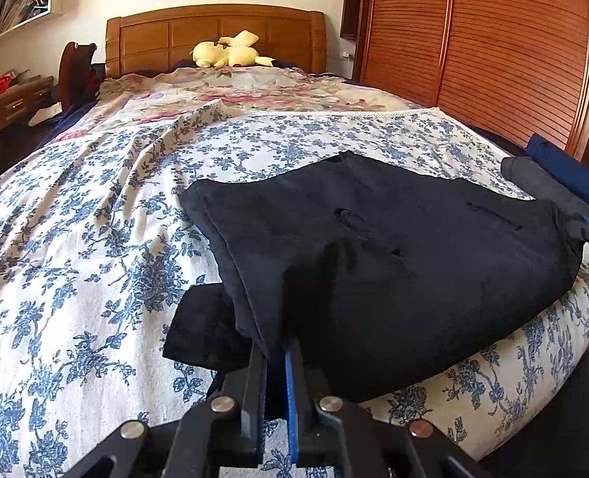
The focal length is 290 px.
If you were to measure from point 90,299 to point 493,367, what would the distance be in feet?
1.09

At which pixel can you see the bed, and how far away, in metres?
[41, 250], 0.246 metres

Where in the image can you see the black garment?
(396, 260)

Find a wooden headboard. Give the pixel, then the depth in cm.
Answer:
[216,33], 146.5 cm

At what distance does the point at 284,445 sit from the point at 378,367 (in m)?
0.07

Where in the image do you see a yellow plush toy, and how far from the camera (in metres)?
(230, 53), 1.429 metres

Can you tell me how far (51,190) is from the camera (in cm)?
34.3

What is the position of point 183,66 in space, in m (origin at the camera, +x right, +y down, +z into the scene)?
(-0.611, -1.019, 1.383)

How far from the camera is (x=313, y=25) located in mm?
1646

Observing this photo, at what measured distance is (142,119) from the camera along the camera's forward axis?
696 mm

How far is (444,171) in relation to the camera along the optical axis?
1.767ft

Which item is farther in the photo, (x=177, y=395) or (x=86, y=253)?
(x=86, y=253)

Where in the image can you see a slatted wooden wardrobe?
(505, 52)

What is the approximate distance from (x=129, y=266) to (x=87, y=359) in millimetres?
108

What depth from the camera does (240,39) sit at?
1.45 metres

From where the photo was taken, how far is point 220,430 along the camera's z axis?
6.2 cm

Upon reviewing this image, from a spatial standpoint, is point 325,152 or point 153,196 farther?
point 325,152

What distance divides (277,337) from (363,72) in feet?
6.28

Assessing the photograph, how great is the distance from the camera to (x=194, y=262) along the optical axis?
24.7 cm

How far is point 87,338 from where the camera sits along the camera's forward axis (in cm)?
15.6

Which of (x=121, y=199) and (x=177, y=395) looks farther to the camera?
(x=121, y=199)

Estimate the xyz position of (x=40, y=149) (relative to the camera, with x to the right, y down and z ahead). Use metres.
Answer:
(-0.694, -0.278, 0.551)
